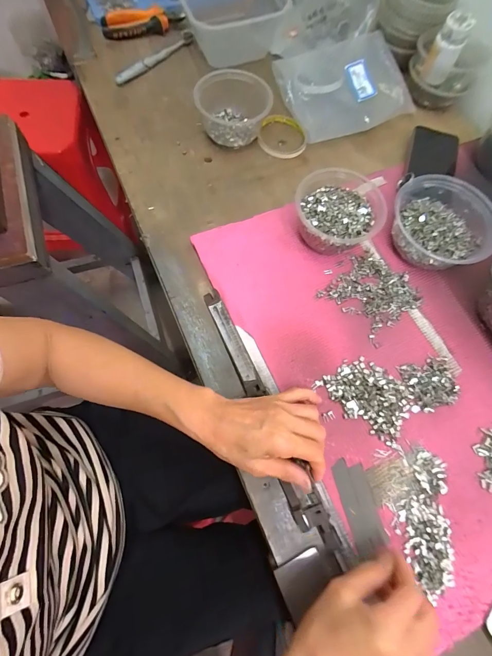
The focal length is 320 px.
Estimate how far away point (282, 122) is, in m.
0.528
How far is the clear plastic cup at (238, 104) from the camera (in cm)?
50.8
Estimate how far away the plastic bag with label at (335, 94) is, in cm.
55.6
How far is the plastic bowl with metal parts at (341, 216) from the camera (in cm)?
44.2
